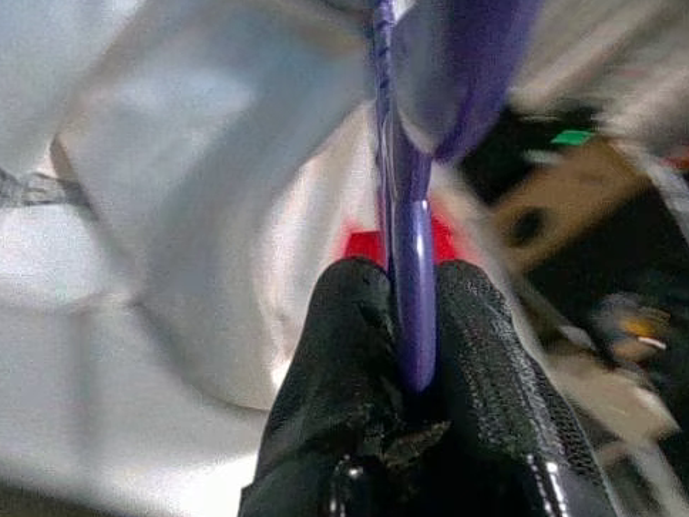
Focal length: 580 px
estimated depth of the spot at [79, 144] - 9 inches.
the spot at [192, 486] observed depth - 9 inches.
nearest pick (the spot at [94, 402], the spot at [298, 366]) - The spot at [298, 366].
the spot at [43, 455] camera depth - 7 inches.
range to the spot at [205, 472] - 9 inches.
